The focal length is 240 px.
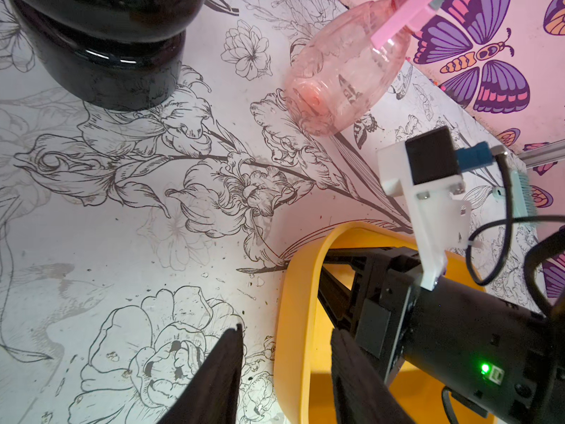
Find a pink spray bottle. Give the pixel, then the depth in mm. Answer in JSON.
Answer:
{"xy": [342, 74], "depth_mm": 200}

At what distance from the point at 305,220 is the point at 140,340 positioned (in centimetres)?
16.0

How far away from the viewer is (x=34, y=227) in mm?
148

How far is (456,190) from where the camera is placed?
137mm

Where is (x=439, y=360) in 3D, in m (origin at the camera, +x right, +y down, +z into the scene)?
(0.090, 0.079, 0.135)

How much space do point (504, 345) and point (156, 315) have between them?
0.208 meters

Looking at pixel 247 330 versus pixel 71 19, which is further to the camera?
pixel 247 330

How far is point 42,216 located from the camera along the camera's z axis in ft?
0.494

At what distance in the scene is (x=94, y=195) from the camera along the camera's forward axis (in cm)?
16.5

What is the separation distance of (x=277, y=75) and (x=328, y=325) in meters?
0.250

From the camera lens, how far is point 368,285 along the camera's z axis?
157mm

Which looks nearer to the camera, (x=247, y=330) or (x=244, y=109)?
(x=247, y=330)

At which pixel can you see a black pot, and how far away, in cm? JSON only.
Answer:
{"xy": [107, 54], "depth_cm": 13.9}

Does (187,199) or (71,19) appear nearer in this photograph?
(71,19)

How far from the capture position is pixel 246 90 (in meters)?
0.237

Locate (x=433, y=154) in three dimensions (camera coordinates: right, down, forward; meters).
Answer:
(0.087, -0.031, 0.135)

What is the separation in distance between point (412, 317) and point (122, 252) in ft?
0.638

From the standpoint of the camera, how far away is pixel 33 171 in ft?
0.499

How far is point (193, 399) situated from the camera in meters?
0.061
